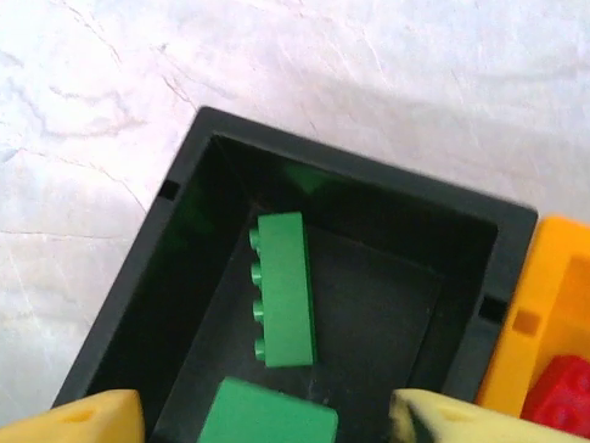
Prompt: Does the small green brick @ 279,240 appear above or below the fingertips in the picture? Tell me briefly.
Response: The small green brick @ 279,240 appears above the fingertips in the picture.

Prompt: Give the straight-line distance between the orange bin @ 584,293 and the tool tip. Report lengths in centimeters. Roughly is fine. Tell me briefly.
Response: About 13 centimeters from the orange bin @ 584,293.

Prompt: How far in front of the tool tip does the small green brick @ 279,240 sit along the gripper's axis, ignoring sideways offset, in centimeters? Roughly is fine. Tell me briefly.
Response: 11 centimeters in the pointing direction.

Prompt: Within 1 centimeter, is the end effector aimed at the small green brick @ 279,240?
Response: no

